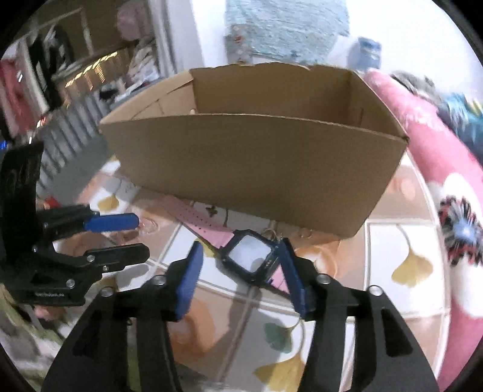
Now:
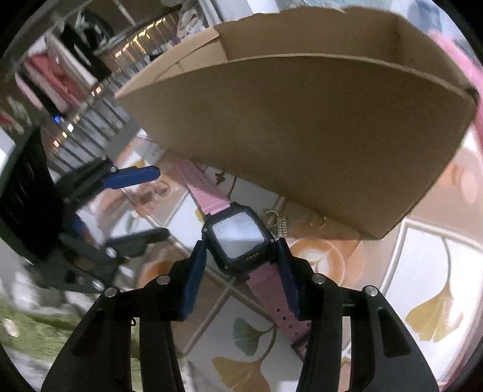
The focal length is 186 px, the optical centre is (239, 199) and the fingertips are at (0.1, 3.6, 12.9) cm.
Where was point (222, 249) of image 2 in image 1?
[242, 268]
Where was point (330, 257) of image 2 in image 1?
[322, 257]
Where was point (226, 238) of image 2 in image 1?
[243, 260]
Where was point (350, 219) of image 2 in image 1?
[328, 227]
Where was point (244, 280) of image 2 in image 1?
[266, 288]
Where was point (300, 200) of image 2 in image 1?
[287, 221]
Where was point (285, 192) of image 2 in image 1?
[274, 217]
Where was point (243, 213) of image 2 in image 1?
[246, 236]
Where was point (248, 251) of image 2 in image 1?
[263, 262]
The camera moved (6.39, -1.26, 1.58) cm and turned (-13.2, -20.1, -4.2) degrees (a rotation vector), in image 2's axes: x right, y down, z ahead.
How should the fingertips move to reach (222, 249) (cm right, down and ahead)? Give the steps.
Same point in image 1: (242, 268)
Lens distortion: small
Corrected for the turn = (242, 268) rotated by (13.2, 20.1, 4.2) degrees = (305, 227)
Shift in x = 305 - 222 = 83 px
Pixels from centre = 305 - 239 = 66 px
Depth = (focal length · move right - pixels from centre · move ahead) / shift = (186 · 6.39 - 66 · 1.58) / 83 = (1188.54 - 104.28) / 83 = 1084.26 / 83 = 13.1 cm
Right of the camera = (x - centre x) · depth / focal length = (222 - 239) · 13.1 / 186 = -1.2 cm
Down from the camera = (y - centre y) · depth / focal length = (249 - 199) · 13.1 / 186 = 3.5 cm
From the fingertips = (right, down, depth) - fingertips = (-1.2, 3.5, 13.1) - (0.1, 3.6, 12.9) = (-1.3, -0.1, 0.2) cm
Between the fingers? yes
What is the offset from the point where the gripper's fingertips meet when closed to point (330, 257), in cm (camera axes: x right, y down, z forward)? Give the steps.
Same point in image 1: (322, 257)
Lens distortion: large, but it mostly cancels out here
Corrected for the turn = (322, 257) rotated by (13.2, 20.1, 4.2) degrees = (407, 230)
Shift in x = 407 - 330 = 77 px
Pixels from centre = 407 - 239 = 168 px
Depth = (focal length · move right - pixels from centre · move ahead) / shift = (186 · 6.39 - 168 · 1.58) / 77 = (1188.54 - 265.44) / 77 = 923.1 / 77 = 12.0 cm
Right of the camera ≈ 6.7 cm
Down from the camera ≈ 4.2 cm
From the fingertips = (right, down, depth) - fingertips = (6.7, 4.2, 12.0) - (0.1, 3.6, 12.9) = (6.6, 0.6, -0.9) cm
Between the fingers? no
